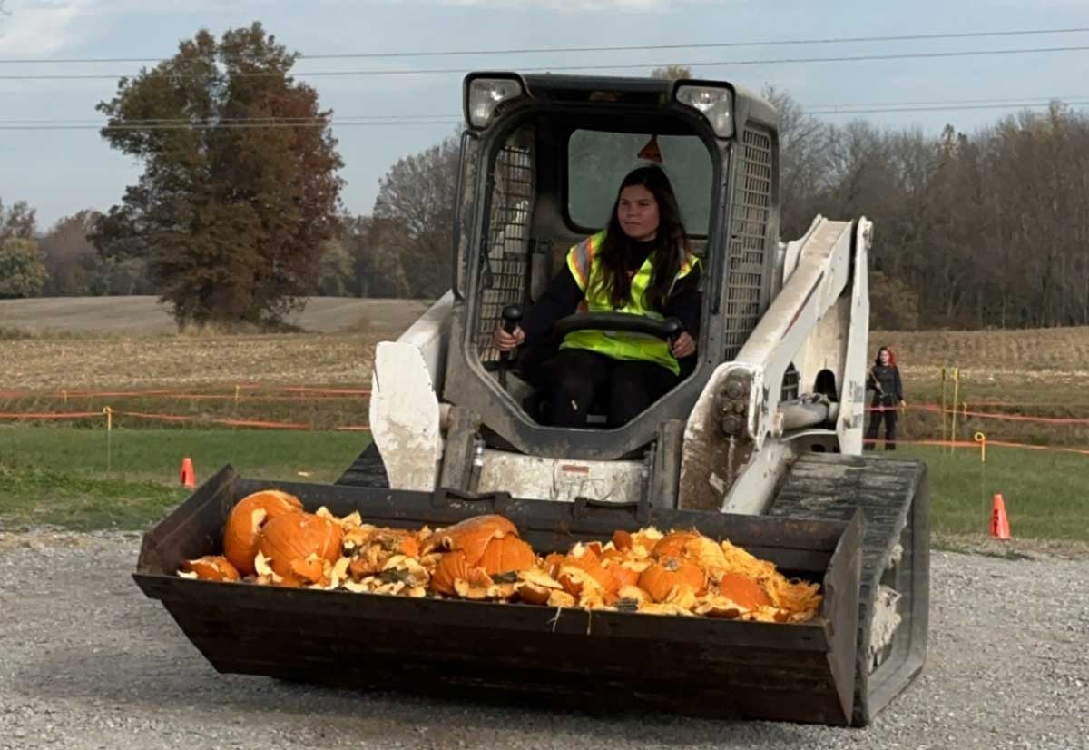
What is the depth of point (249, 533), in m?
6.973
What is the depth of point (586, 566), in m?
6.520
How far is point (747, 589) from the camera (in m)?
6.430
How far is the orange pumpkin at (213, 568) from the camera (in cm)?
681.2
